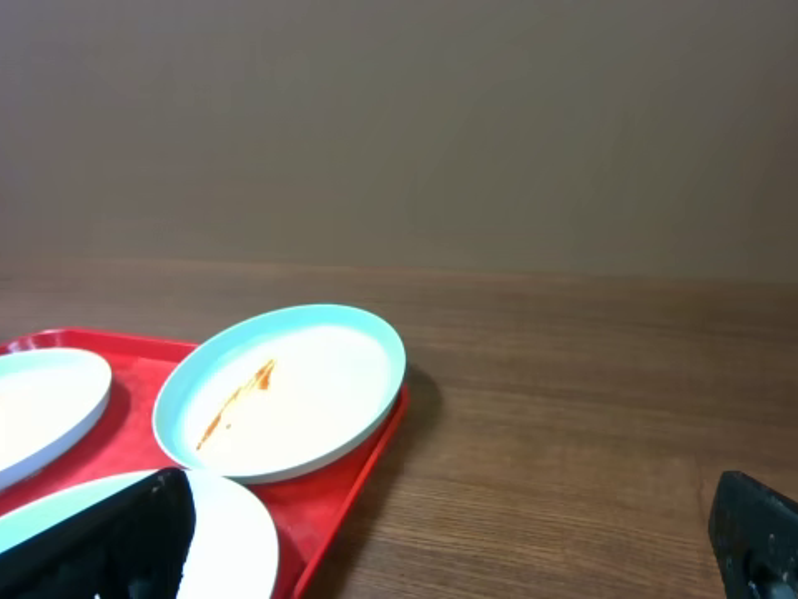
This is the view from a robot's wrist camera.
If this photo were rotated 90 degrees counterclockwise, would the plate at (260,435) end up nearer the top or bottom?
bottom
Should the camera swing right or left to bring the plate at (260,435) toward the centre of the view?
left
